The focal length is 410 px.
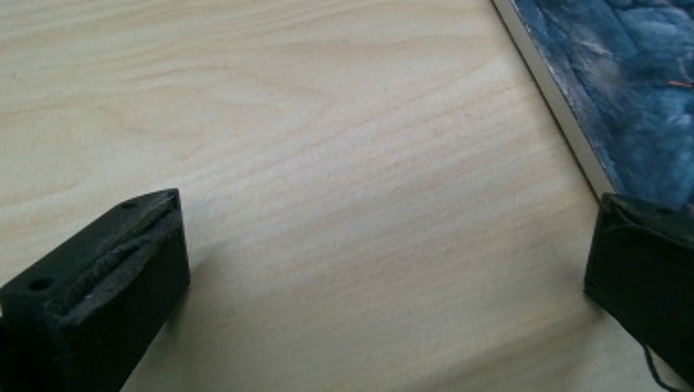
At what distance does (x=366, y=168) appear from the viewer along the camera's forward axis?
107 mm

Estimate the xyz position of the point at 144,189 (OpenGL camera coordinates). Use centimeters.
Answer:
(-5.2, 0.2, -10.6)

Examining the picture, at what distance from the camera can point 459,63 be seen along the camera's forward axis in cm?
12.2

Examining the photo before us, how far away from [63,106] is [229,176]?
56 mm

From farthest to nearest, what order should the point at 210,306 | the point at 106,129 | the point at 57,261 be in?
the point at 106,129
the point at 210,306
the point at 57,261

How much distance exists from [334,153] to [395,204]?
0.070 feet

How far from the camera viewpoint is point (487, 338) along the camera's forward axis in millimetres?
90

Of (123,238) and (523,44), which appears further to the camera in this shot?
(523,44)

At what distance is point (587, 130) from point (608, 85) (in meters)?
0.017

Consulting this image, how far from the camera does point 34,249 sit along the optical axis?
0.326 feet

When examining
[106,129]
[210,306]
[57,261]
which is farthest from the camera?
[106,129]

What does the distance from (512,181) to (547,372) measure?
0.045 m

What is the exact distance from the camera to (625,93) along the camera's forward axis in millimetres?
111

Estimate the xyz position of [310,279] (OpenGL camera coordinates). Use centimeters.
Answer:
(-0.8, -1.9, -9.6)

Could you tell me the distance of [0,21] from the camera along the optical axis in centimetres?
13.1

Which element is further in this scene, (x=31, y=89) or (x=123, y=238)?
(x=31, y=89)

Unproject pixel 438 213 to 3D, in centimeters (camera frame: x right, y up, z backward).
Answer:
(2.3, -0.4, -10.2)

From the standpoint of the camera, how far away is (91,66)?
12.3 cm

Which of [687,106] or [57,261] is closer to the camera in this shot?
[57,261]

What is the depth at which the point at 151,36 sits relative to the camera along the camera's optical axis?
0.420ft

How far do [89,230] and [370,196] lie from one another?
0.199ft

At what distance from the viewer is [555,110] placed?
11.3cm

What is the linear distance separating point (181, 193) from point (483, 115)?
0.275 feet
